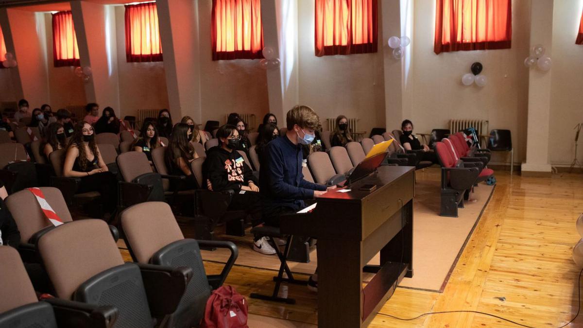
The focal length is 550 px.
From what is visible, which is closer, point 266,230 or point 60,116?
point 266,230

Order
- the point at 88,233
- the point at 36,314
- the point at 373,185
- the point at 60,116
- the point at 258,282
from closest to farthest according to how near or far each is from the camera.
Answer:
the point at 36,314
the point at 88,233
the point at 373,185
the point at 258,282
the point at 60,116

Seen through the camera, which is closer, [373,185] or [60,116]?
[373,185]

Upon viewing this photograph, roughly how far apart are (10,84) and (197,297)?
14.7m

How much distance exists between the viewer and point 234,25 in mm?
12195

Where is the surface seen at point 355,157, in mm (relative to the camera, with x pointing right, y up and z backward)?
(776, 76, -6578)

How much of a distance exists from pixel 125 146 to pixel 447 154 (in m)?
4.15

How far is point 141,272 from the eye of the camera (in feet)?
8.99

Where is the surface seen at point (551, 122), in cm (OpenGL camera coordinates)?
(474, 75, -995)

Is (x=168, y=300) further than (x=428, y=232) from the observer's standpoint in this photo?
No

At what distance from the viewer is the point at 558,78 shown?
9773 millimetres

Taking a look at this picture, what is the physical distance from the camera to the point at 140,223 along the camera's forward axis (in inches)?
117

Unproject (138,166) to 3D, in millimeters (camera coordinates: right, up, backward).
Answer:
(-1556, -25, -5543)

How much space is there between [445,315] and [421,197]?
412 centimetres

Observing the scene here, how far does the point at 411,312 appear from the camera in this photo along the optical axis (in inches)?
144

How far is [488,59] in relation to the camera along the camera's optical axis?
10320mm

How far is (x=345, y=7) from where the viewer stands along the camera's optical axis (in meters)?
11.2

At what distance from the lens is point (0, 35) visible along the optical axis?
15.4m

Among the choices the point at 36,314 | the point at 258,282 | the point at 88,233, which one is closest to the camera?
the point at 36,314

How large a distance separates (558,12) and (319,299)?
8646 millimetres

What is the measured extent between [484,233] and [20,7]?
12.8 meters

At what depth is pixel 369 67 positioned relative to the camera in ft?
37.0

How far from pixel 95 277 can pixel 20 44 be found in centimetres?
1374
